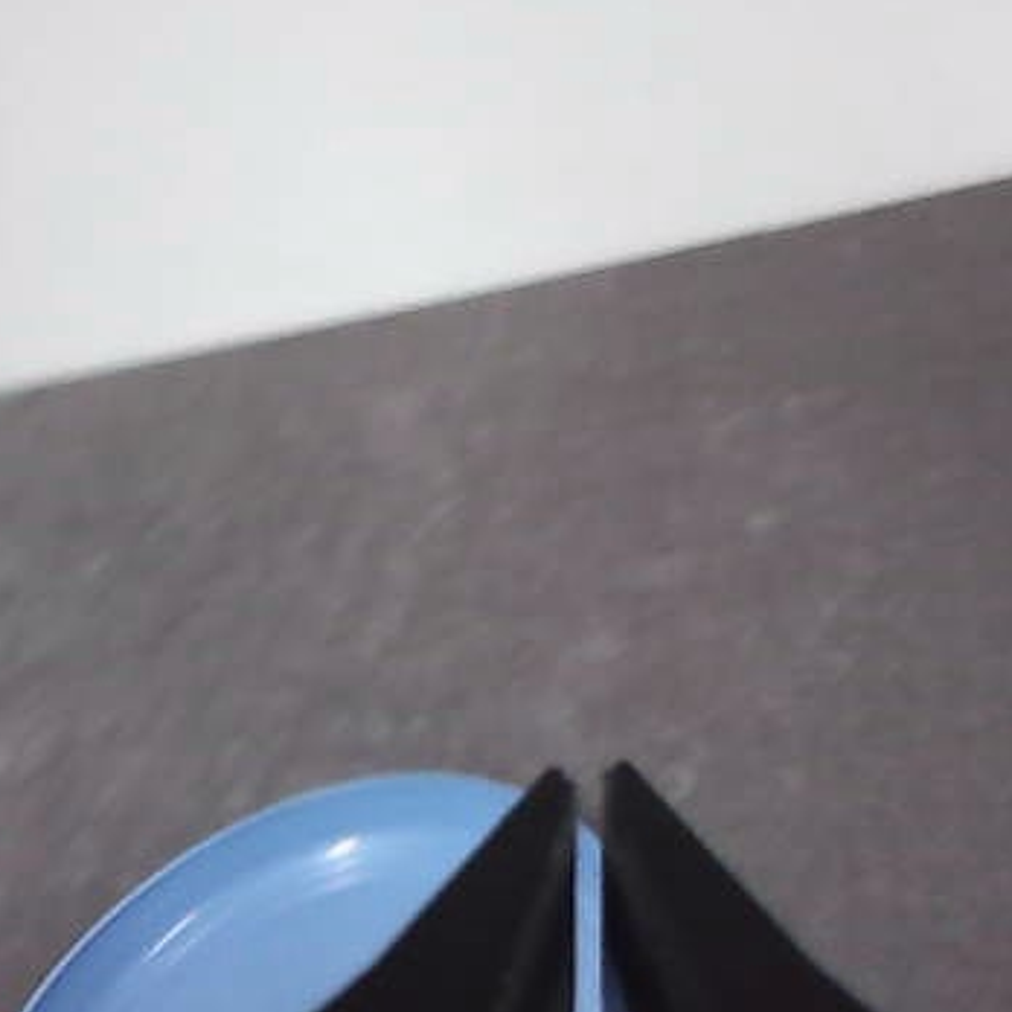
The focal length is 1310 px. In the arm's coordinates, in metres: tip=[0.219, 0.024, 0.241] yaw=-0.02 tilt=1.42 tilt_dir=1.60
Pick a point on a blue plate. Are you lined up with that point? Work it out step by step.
Blue plate: at (225, 949)
Going straight down, the gripper lands: below the picture
Error right in the picture ≈ -0.183 m
Error up in the picture ≈ 0.197 m
Picture right, in the arm's axes = (cos(yaw), sin(yaw)) = (cos(-0.02), sin(-0.02)) = (1.000, -0.020)
Picture up, in the arm's axes = (-sin(yaw), cos(yaw)) = (0.020, 1.000)
Move = error right × picture right + error up × picture up = -0.183 × (1.000, -0.020) + 0.197 × (0.020, 1.000) = (-0.179, 0.201) m
Goal = tip + move = (0.219, 0.024) + (-0.179, 0.201) = (0.040, 0.225) m
Distance to move = √((-0.179)² + 0.201²) = 0.269 m
Lined up (within 0.02 m)? 0.269 ≥ 0.02, so no
